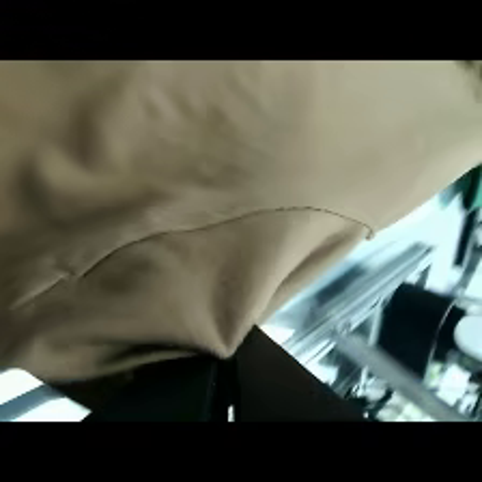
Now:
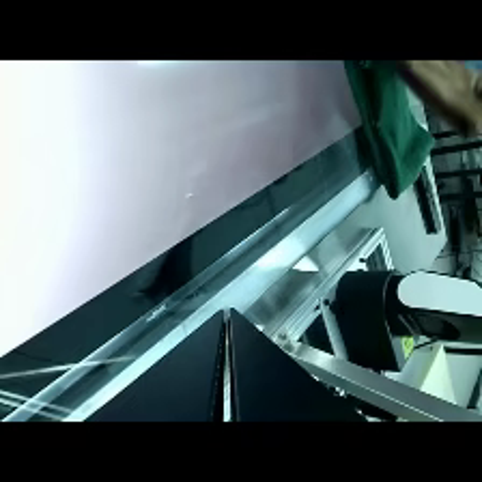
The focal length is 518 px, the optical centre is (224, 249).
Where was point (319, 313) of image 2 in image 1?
[374, 311]
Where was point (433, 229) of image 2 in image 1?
[459, 264]
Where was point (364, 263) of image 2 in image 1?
[417, 276]
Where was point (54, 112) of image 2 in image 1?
out of view
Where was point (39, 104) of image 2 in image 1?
out of view
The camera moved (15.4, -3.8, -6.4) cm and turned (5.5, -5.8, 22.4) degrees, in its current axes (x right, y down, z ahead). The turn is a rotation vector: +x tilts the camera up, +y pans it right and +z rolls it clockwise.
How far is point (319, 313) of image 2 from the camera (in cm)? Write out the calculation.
Same point in image 1: (374, 311)
Lens distortion: small
With the camera's turn undone = (374, 311) rotated by (-5.5, 5.8, -22.4) degrees = (456, 288)
Parallax in x = 456 - 319 = 137 px
Pixels from centre = 456 - 224 = 232 px
Depth = (focal length * move right - pixels from centre * move ahead) / parallax = (518 * 15.4 - 232 * (-6.4)) / 137 = (7977.2 - (-1484.8)) / 137 = 9462 / 137 = 69.1 cm
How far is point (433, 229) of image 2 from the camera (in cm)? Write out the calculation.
Same point in image 1: (459, 264)
Lens distortion: small
With the camera's turn undone = (459, 264) rotated by (-5.5, 5.8, -22.4) degrees = (521, 209)
Parallax in x = 521 - 433 = 88 px
Pixels from centre = 521 - 224 = 297 px
Depth = (focal length * move right - pixels from centre * move ahead) / parallax = (518 * 15.4 - 297 * (-6.4)) / 88 = (7977.2 - (-1900.8)) / 88 = 9878 / 88 = 112.2 cm
